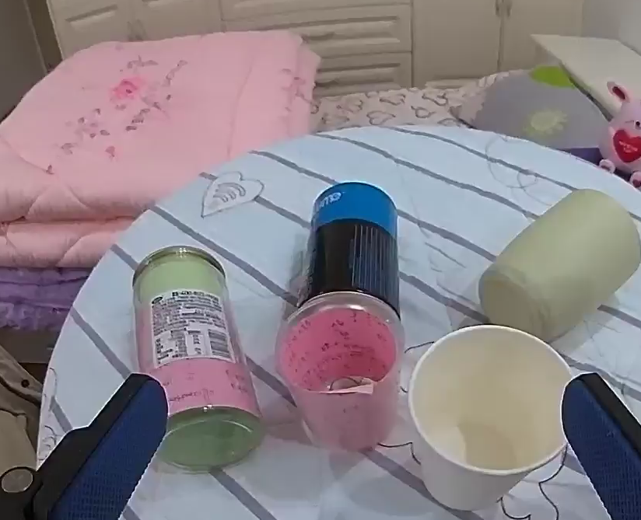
Estimate the distance from the camera to the spot at pixel (453, 195). Answer in a sentence.
It's roughly 42.2 cm from the lens.
Report the depth value at the spot at pixel (533, 429). Answer in a sentence.
The depth is 21.0 cm.
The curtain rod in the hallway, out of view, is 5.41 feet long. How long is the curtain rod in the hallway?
5.41 feet.
Let me know the depth of the green jar seen at (196, 359). Tell me briefly.
Maybe 24.1 cm.
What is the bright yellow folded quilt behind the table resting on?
The folded quilt is pink, not yellow; it's on something purple.
Out of the blue cap seen at (355, 207) and the white paper cup seen at (484, 416), which one is the farther away? Answer in a sentence.
The farther one is the blue cap.
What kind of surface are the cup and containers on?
A round table with a striped, light-coloured cloth.
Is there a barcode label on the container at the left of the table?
Yes, there is.
